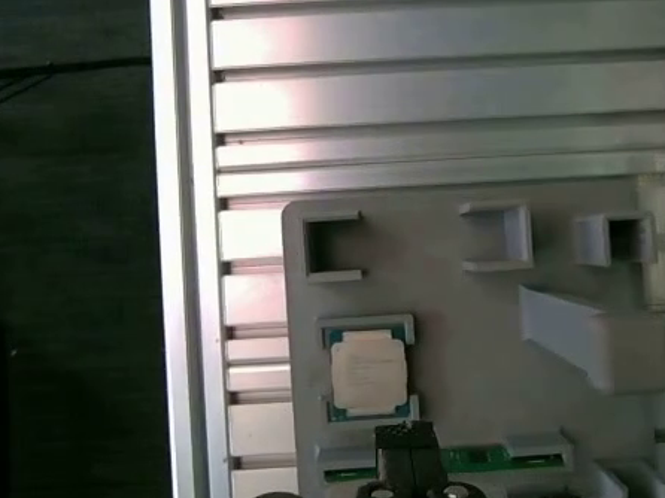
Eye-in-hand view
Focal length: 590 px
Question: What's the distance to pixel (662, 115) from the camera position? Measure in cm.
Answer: Roughly 35.3 cm from the viewpoint.

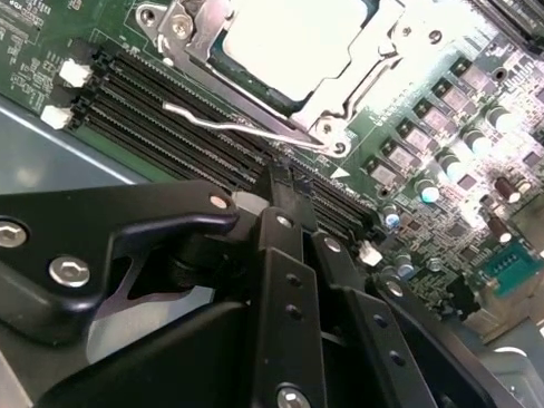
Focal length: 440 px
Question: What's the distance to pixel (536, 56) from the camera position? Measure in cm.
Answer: Roughly 17.0 cm from the viewpoint.

